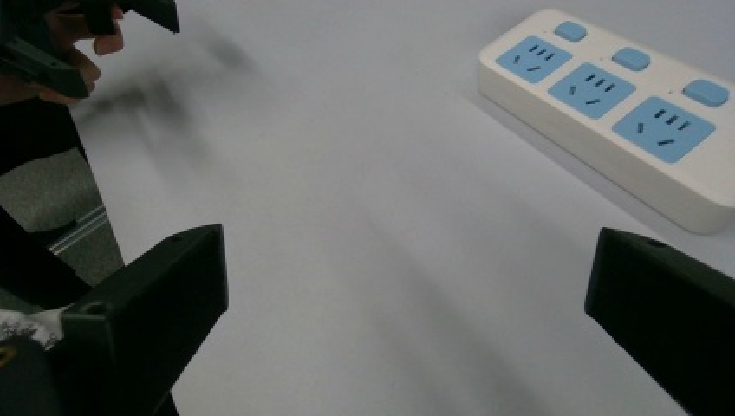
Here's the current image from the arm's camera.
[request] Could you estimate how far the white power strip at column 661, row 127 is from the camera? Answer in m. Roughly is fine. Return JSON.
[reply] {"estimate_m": 0.19}
